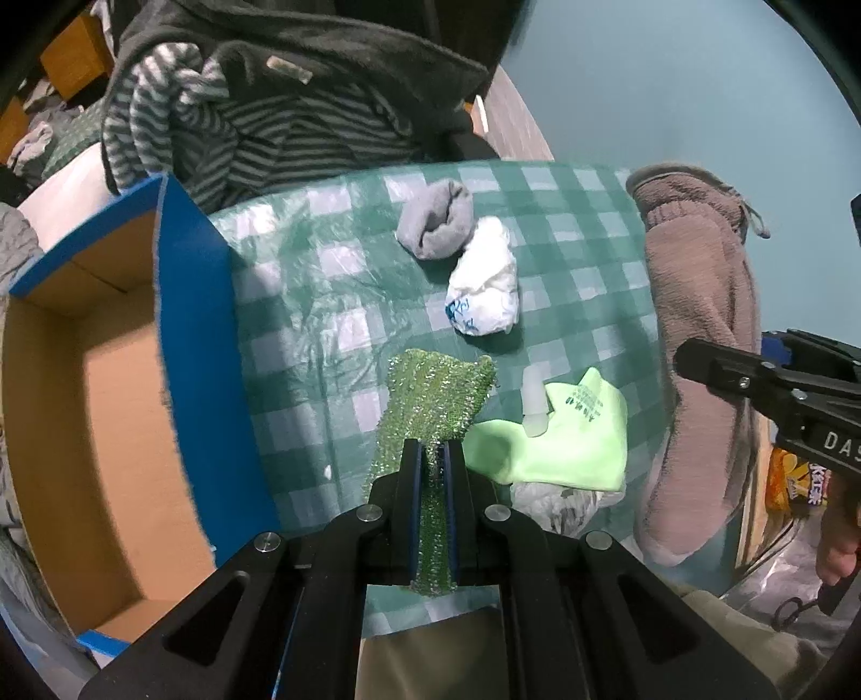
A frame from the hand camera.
Suppose someone rolled the rolled grey sock @ [439, 220] directly at the mitten. Would it head toward the left or right of the photo?
Answer:
right
Suppose the image is cut in two down the middle and only the left piece is saved. Is the mitten in the saved piece?
Answer:
no
